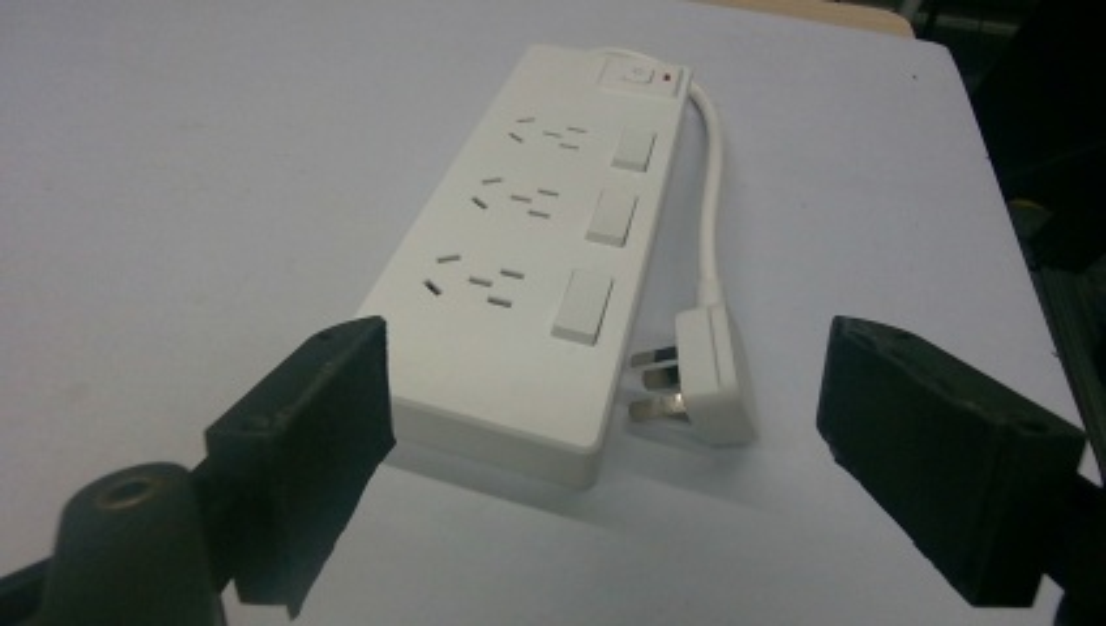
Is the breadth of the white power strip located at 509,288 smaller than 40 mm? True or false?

false

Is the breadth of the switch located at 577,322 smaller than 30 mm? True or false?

true

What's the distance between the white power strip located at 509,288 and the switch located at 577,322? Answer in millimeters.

27

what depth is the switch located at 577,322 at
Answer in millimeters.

177

